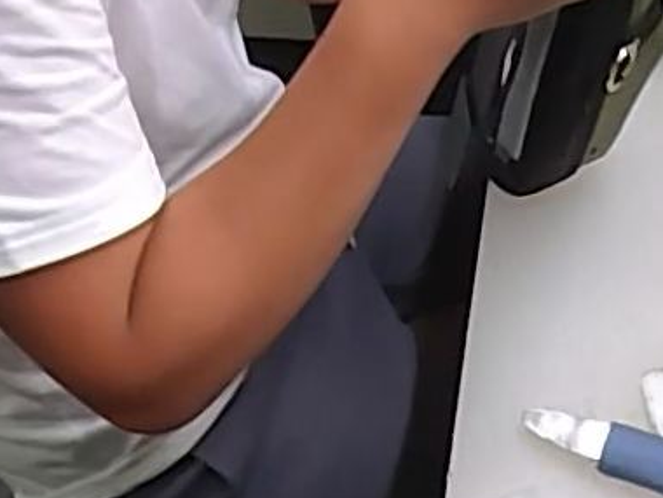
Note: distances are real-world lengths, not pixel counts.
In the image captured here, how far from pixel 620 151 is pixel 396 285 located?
1.003ft

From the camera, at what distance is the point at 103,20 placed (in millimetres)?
469

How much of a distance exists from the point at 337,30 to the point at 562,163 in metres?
0.241

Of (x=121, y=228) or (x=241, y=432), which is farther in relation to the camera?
(x=241, y=432)

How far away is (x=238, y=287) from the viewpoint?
47.8cm

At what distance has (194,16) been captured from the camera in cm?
56.4

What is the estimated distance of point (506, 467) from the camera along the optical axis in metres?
0.532

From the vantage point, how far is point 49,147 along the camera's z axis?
1.462 feet

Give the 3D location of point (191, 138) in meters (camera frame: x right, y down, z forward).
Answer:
(-0.081, -0.063, 0.600)

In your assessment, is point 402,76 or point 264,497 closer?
point 402,76

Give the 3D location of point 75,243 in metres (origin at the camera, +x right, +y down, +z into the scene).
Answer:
(-0.111, -0.002, 0.451)

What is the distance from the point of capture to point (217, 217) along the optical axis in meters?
0.465

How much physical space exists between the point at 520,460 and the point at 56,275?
0.835ft

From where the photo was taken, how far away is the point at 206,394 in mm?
523

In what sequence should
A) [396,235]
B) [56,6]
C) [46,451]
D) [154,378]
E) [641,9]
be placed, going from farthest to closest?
[396,235] > [46,451] > [641,9] > [154,378] > [56,6]

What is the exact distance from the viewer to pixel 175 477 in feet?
2.332

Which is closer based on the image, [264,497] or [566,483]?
[566,483]

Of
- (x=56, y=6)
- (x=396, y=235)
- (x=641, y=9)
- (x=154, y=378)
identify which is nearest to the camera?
(x=56, y=6)

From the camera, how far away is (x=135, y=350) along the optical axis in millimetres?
483

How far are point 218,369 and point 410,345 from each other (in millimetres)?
427

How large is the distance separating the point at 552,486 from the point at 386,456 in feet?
0.946

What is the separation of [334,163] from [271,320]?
8.9 centimetres

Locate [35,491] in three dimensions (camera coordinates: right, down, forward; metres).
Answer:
(-0.211, 0.173, 0.738)
